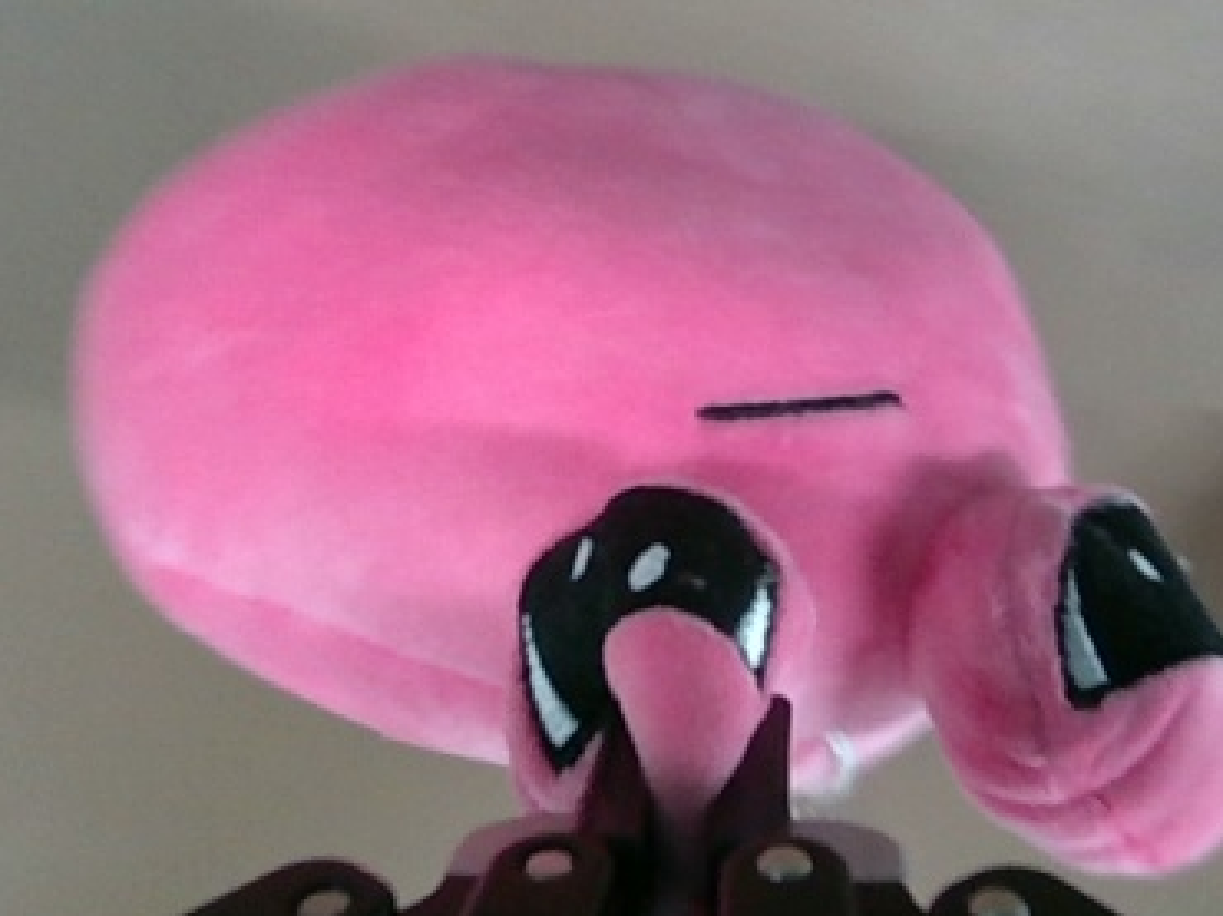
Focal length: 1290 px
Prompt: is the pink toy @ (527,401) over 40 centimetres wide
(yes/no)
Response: No

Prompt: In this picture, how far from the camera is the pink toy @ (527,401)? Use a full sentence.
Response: The pink toy @ (527,401) lies at roughly 18.9 centimetres from the camera.

